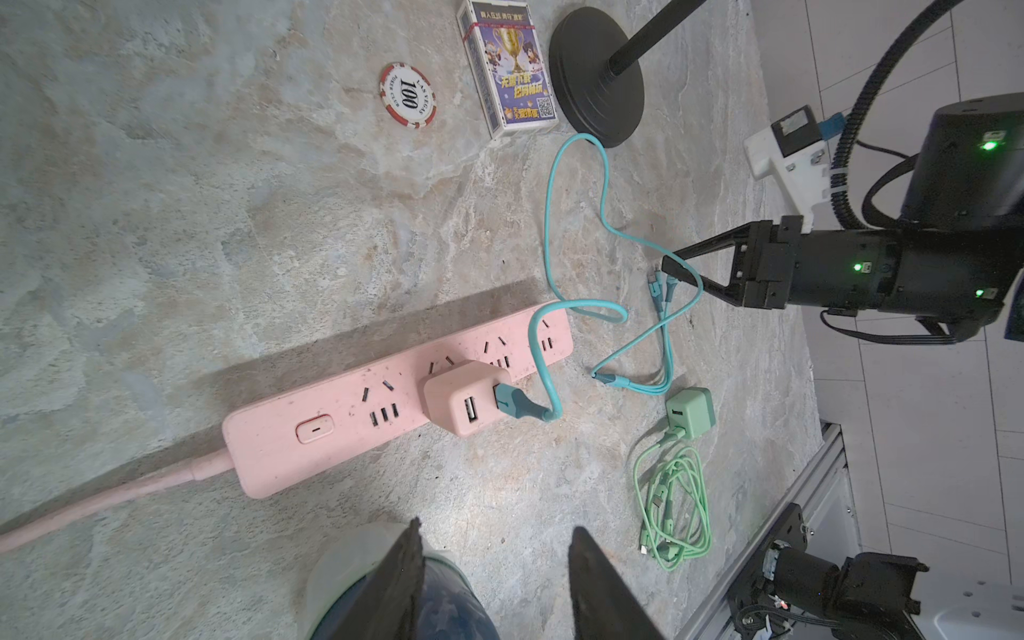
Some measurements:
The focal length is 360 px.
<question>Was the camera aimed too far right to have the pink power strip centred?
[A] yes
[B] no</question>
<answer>A</answer>
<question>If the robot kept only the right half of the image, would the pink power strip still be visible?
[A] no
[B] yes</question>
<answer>A</answer>
